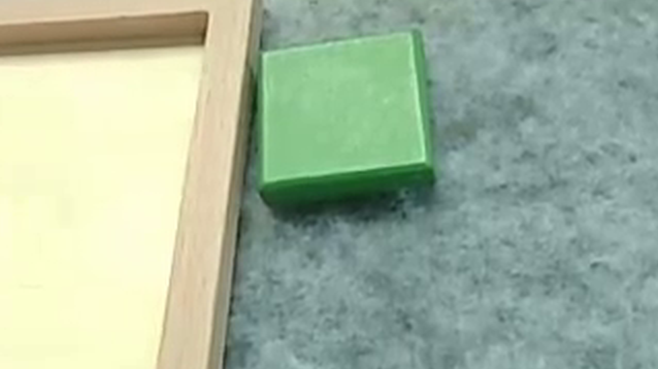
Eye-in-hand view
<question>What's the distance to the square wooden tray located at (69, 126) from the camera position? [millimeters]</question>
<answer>Around 207 mm.</answer>
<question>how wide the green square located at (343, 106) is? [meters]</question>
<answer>It's about 0.034 m across.</answer>
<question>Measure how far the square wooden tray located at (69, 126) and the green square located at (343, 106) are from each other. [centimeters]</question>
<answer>Best guess: 6.4 cm.</answer>
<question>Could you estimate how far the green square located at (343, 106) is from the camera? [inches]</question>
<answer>7.4 in.</answer>
